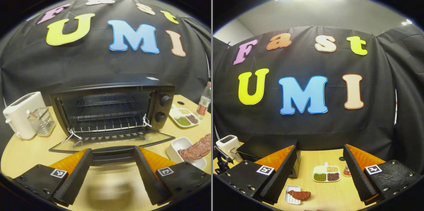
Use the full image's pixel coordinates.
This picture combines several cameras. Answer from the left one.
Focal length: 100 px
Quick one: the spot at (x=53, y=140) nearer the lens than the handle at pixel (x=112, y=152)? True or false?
false

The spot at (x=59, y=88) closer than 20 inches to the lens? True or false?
true

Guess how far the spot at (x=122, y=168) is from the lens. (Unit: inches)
It's roughly 7.6 inches from the lens.

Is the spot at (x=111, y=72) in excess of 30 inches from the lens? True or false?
false

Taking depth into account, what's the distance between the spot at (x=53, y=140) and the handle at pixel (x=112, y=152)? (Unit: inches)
They're about 11.4 inches apart.

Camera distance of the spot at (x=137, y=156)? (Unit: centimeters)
It's about 11.5 centimeters away.

